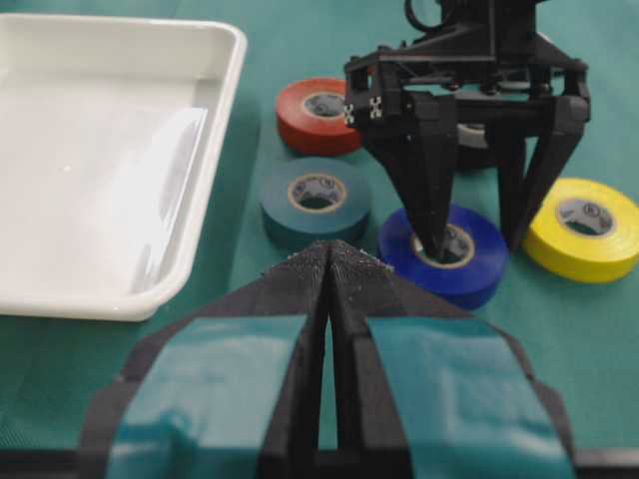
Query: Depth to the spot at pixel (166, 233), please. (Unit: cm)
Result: approximately 35.5 cm
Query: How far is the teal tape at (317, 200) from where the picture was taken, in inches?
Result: approximately 14.8 in
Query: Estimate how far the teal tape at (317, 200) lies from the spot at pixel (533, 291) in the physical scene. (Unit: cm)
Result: approximately 13.1 cm
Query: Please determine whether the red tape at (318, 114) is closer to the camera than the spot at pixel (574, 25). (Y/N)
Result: Y
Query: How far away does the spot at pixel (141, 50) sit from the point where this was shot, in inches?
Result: approximately 18.1 in
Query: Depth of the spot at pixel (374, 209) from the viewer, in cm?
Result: approximately 37.6 cm
